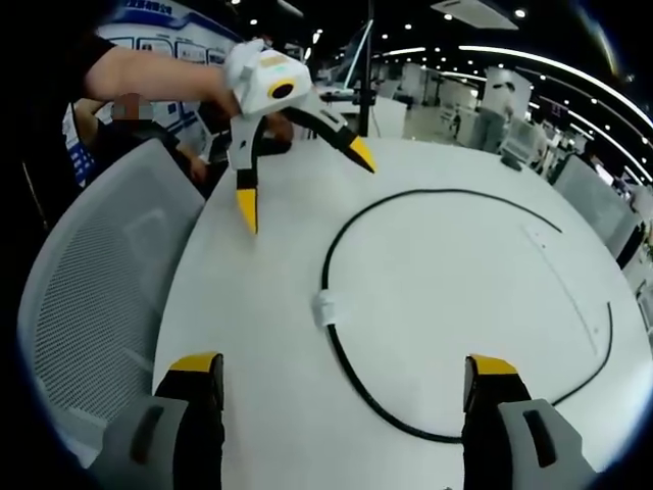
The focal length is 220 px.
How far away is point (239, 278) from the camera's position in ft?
0.72

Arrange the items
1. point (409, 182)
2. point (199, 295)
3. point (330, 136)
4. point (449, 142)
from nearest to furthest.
point (199, 295), point (330, 136), point (409, 182), point (449, 142)

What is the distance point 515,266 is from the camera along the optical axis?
23.3 cm

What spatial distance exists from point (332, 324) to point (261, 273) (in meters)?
0.10

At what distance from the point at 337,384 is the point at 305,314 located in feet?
0.23

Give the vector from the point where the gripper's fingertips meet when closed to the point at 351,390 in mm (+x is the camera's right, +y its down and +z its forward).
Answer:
(9, 45, 19)

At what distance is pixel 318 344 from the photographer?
0.568 feet

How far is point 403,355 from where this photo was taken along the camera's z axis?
16.4 centimetres

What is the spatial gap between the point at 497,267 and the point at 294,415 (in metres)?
0.29

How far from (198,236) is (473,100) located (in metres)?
5.72

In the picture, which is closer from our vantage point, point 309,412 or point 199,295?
point 309,412

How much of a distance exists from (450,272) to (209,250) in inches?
11.93

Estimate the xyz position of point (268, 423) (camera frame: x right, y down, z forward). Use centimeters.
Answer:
(-5.0, 13.0, 12.2)

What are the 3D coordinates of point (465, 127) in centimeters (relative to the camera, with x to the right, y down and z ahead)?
(228.8, -220.7, 278.8)

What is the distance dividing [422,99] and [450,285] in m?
5.96

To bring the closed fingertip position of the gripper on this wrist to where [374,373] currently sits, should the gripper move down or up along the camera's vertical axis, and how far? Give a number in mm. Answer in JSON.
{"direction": "down", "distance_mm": 36}

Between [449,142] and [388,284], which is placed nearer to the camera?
[388,284]

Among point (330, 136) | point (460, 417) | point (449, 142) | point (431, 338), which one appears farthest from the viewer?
point (449, 142)

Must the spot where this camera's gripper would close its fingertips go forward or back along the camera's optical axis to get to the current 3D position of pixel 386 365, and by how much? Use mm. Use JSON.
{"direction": "forward", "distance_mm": 33}

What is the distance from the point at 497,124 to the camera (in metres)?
1.97

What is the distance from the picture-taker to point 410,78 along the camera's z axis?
3.71 metres

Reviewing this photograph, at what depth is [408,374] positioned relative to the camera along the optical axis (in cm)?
15.2

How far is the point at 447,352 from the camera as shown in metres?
0.16

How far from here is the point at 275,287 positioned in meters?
0.21

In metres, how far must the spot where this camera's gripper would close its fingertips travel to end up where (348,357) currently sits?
0.05

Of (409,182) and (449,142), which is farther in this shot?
(449,142)

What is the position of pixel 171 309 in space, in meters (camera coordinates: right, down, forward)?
(-0.183, 0.063, 0.186)
